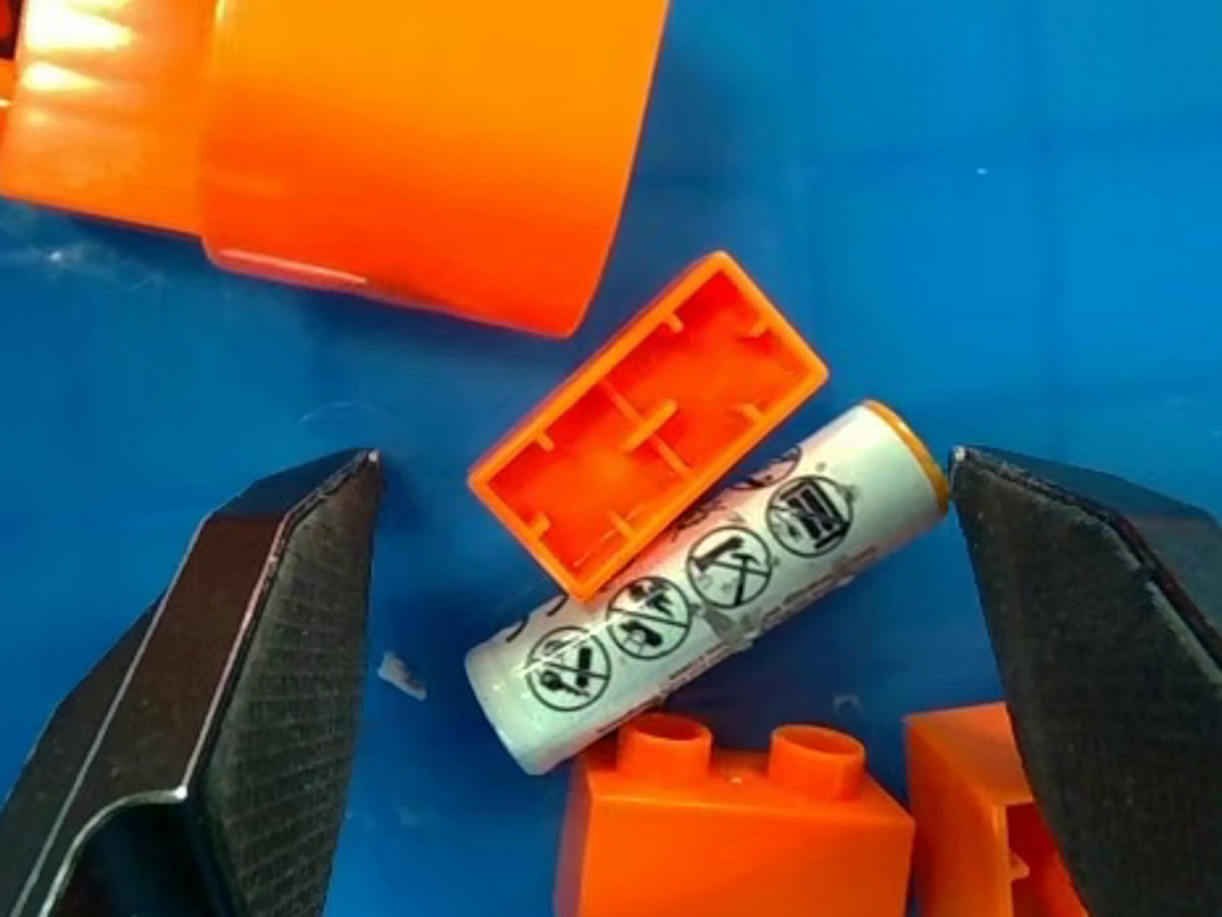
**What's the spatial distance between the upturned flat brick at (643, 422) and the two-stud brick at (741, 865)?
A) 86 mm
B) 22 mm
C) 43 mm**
C

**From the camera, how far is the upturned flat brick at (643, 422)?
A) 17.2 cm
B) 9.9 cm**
B

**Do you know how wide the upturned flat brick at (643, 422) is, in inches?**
0.6 in.

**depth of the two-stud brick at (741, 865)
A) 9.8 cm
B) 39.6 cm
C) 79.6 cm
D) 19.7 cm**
A

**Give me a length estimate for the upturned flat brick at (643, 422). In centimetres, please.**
3.2 cm.

